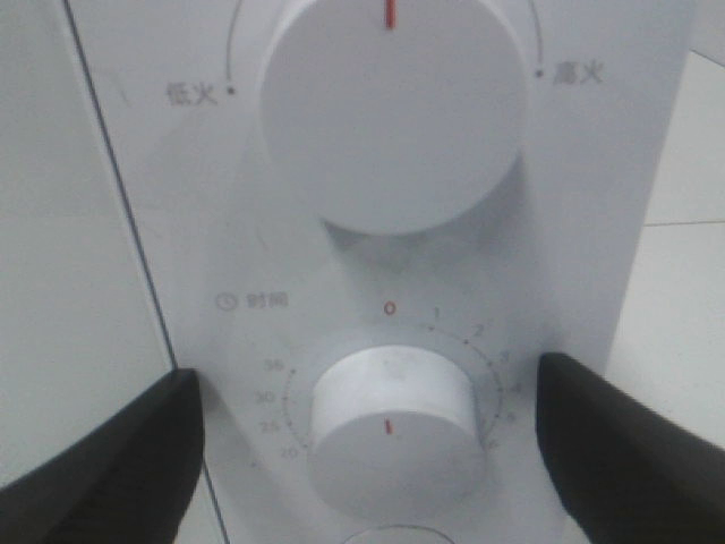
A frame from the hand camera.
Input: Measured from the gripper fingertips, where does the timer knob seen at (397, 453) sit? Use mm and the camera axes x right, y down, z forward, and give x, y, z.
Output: [7, 9, -9]
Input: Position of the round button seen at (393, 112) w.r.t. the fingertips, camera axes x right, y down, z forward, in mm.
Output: [4, -50, -45]
